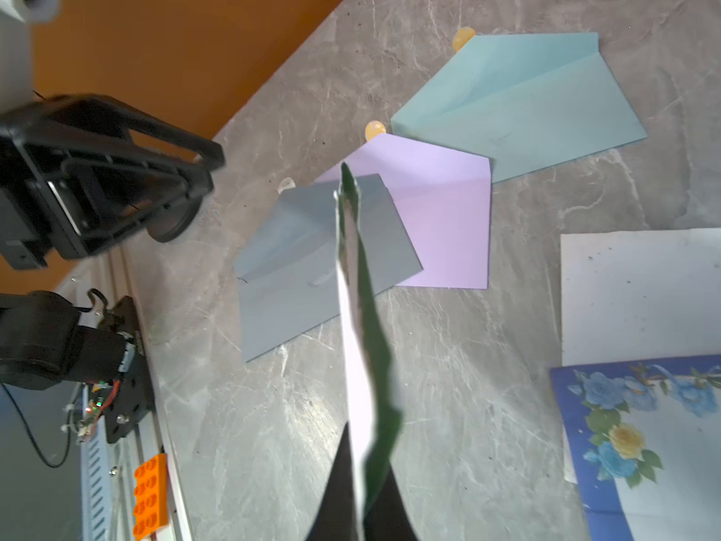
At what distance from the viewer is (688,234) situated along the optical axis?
220 millimetres

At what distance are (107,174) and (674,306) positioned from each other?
1.234 ft

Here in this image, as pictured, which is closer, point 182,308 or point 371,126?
point 371,126

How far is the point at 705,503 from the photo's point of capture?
0.172m

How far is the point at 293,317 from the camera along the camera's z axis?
339mm

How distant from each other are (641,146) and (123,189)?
15.67 inches

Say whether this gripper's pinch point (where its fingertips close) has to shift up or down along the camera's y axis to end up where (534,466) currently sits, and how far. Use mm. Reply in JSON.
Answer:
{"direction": "down", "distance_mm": 76}

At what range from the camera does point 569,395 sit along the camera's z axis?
21.3 cm

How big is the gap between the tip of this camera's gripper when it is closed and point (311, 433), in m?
0.211

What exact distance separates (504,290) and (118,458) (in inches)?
18.40

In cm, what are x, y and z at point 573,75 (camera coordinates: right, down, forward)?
(22.1, -18.8, 30.8)

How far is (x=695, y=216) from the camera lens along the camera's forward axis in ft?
0.731

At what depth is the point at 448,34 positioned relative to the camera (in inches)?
16.41

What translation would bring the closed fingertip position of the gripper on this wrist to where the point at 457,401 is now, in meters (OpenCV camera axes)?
(0.076, 0.048, 0.146)

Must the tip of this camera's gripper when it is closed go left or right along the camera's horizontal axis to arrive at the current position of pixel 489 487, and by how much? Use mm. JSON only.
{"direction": "right", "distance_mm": 89}

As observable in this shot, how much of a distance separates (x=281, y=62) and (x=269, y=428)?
61.1 centimetres

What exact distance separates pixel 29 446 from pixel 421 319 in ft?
1.972

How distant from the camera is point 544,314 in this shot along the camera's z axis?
0.239m

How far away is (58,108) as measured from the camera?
0.168 m

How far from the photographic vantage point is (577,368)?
0.714 ft

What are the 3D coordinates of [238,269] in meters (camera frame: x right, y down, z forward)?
(-0.164, -0.002, 0.409)

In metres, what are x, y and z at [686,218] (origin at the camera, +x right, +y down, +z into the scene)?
(0.244, -0.036, 0.224)

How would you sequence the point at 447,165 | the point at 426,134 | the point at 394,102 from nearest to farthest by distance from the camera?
the point at 447,165 → the point at 426,134 → the point at 394,102

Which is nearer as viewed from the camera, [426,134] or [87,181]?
[87,181]

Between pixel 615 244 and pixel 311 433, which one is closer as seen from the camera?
pixel 615 244

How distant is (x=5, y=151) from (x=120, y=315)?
15.52 inches

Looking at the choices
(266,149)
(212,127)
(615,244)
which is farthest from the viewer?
(212,127)
